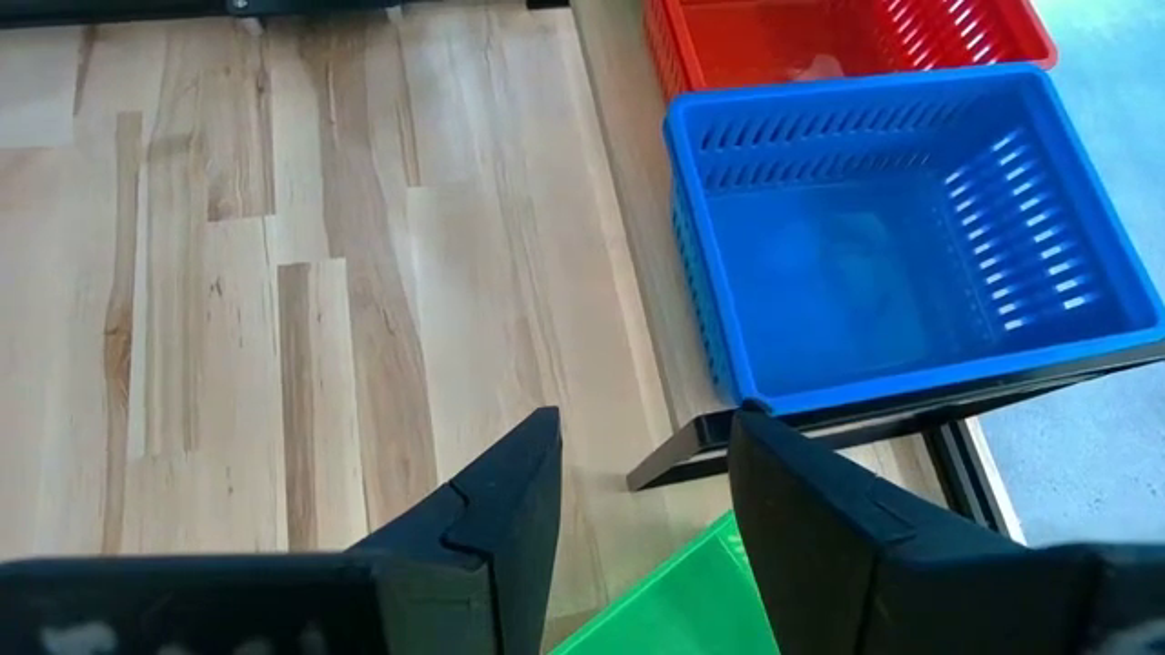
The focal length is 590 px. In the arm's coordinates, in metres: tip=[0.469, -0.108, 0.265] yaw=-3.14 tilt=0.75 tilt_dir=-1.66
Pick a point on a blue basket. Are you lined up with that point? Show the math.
Blue basket: at (912, 262)
Spot straight below the gripper: (575, 525)
Gap right in the image: about 0.219 m
Gap up in the image: about 0.166 m
Image right, in the arm's axes = (cos(yaw), sin(yaw)) = (cos(-3.14), sin(-3.14)) = (-1.000, -0.002)
Image up, in the arm's axes = (-sin(yaw), cos(yaw)) = (0.002, -1.000)
Move = gap right * image right + gap up * image up = 0.219 * (-1.000, -0.002) + 0.166 * (0.002, -1.000) = (-0.219, -0.166) m
New position = tip + move = (0.469, -0.108) + (-0.219, -0.166) = (0.250, -0.274) m
Distance to move = sqrt((-0.219)^2 + (-0.166)^2) = 0.275 m
Lined up (within 0.02 m)? 0.275 >= 0.02, so no
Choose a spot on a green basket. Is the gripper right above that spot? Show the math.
Green basket: at (688, 612)
Spot straight below the gripper: (575, 525)
Gap right in the image: about 0.069 m
Gap up in the image: about -0.048 m
Image right, in the arm's axes = (cos(yaw), sin(yaw)) = (cos(-3.14), sin(-3.14)) = (-1.000, -0.002)
Image up, in the arm's axes = (-sin(yaw), cos(yaw)) = (0.002, -1.000)
Move = gap right * image right + gap up * image up = 0.069 * (-1.000, -0.002) + (-0.048) * (0.002, -1.000) = (-0.069, 0.048) m
New position = tip + move = (0.469, -0.108) + (-0.069, 0.048) = (0.400, -0.060) m
Distance to move = sqrt((-0.069)^2 + 0.048^2) = 0.084 m
Lined up (within 0.02 m)? 0.084 >= 0.02, so no
